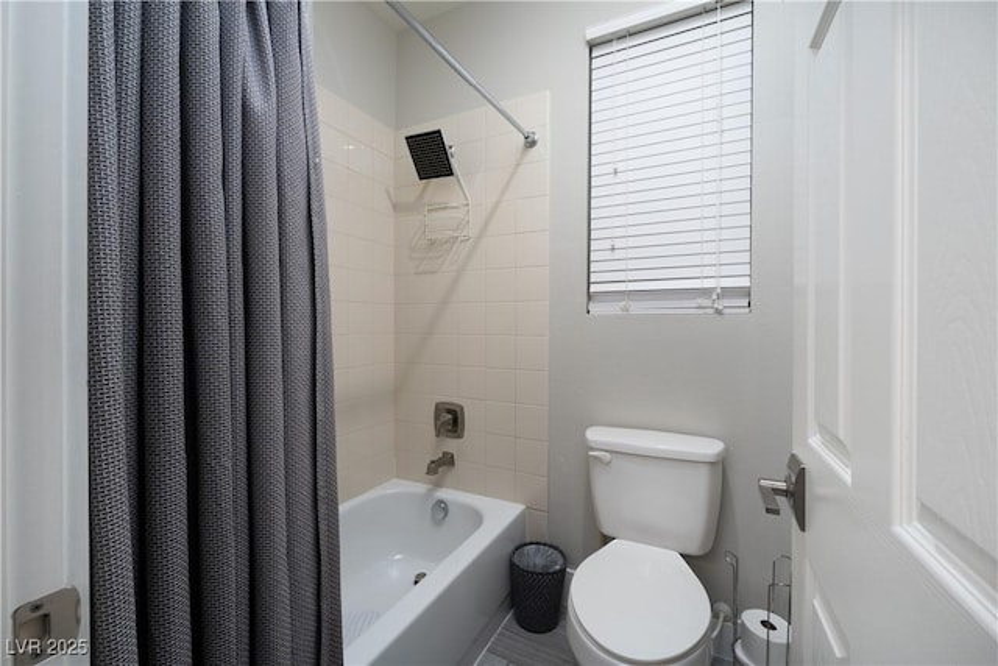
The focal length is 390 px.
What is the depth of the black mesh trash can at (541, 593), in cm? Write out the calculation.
Endpoints: (537, 541), (537, 634)
Physical size ≈ 34.7 cm
Size in pixels = 634 − 541 = 93 px
Distance from the camera = focal length × physical size / size in pixels = 390 × 34.7 / 93 = 145.5 cm
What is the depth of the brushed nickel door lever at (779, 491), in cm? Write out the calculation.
Endpoints: (798, 457), (798, 529)
Physical size ≈ 11.3 cm
Size in pixels = 529 − 457 = 72 px
Distance from the camera = focal length × physical size / size in pixels = 390 × 11.3 / 72 = 61.2 cm
